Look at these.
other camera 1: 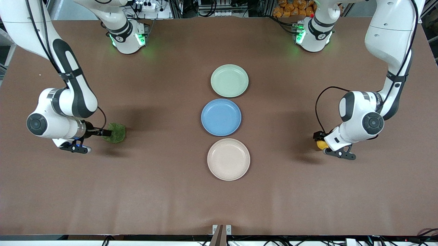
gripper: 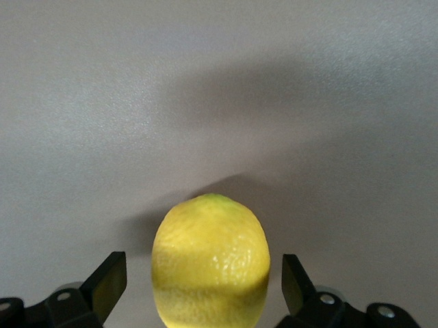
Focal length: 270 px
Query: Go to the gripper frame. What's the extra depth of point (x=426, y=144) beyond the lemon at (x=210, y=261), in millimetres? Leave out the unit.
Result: 46
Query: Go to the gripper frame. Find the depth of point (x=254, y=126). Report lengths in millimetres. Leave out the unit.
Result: 155
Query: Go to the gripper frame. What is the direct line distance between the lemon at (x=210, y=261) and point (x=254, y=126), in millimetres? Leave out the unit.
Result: 81
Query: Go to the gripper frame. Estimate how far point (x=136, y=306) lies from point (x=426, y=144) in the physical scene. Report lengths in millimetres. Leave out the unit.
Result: 214
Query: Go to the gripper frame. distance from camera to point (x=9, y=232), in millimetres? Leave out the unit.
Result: 168
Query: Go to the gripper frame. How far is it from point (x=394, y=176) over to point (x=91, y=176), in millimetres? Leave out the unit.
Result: 186
